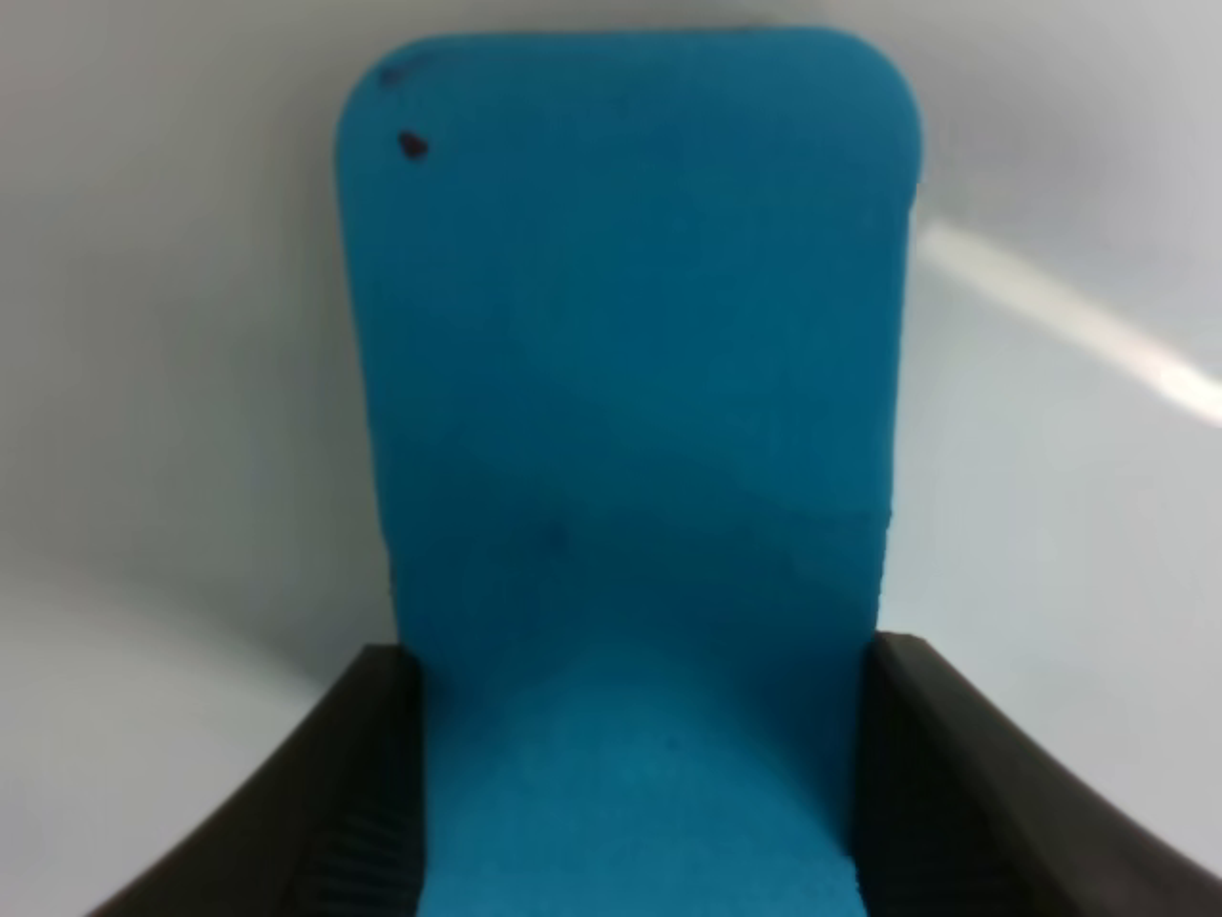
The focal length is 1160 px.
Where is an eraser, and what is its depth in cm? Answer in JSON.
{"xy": [631, 383], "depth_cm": 10.8}
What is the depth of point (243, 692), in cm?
13.1
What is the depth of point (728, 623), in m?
0.116
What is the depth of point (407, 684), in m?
0.109
